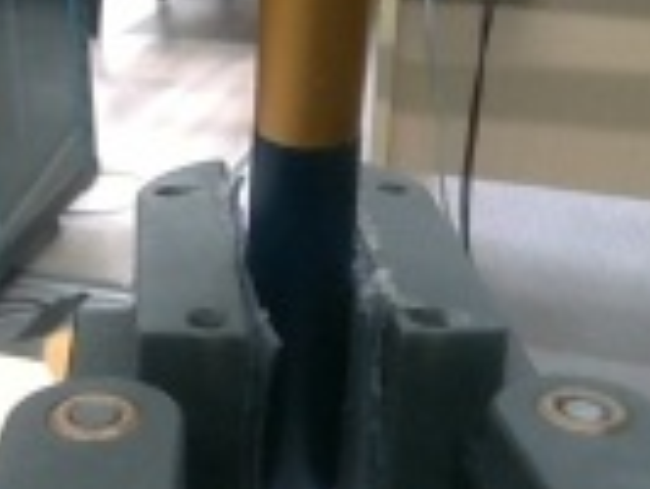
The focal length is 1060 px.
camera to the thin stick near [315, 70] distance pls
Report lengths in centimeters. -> Approx. 8.8 cm.
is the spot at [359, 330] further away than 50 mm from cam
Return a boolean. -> True
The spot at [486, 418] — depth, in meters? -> Approx. 0.081 m.
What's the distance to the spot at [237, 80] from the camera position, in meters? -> Approx. 3.000 m.
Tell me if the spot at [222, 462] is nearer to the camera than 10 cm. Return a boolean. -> True
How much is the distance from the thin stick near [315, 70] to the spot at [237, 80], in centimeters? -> Approx. 295.6 cm.
